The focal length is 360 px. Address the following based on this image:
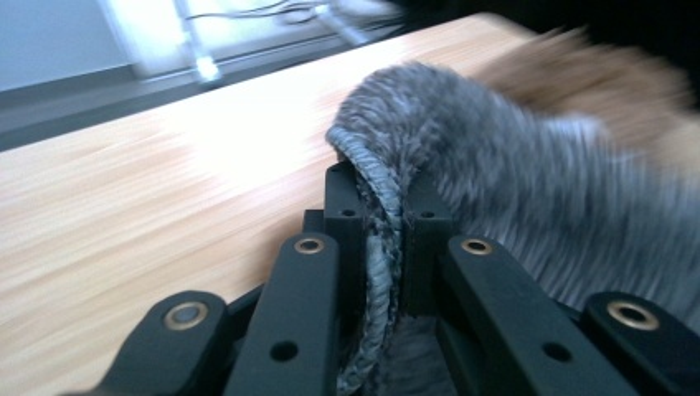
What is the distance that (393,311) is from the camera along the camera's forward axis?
88 mm

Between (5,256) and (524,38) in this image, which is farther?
(524,38)

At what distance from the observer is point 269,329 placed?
5.5cm

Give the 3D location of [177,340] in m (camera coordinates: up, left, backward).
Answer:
(-0.022, 0.026, -0.055)

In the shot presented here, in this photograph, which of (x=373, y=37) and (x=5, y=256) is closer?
(x=5, y=256)

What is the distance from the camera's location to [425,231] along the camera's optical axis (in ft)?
0.273

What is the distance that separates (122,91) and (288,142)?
4.784ft

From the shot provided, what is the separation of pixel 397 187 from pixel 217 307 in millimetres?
52

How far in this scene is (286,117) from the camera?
374 millimetres

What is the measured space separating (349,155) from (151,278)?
0.716 ft

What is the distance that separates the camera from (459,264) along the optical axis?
0.070 metres

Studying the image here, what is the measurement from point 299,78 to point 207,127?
0.415ft

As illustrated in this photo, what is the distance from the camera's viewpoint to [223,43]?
173.1 cm

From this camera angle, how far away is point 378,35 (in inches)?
71.37

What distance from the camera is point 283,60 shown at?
165.2 cm

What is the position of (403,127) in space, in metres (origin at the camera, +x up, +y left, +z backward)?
(0.023, -0.017, -0.116)

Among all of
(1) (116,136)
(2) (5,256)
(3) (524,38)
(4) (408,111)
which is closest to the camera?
(4) (408,111)

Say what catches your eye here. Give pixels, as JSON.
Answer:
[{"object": "grey knitted garment", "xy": [529, 190]}]
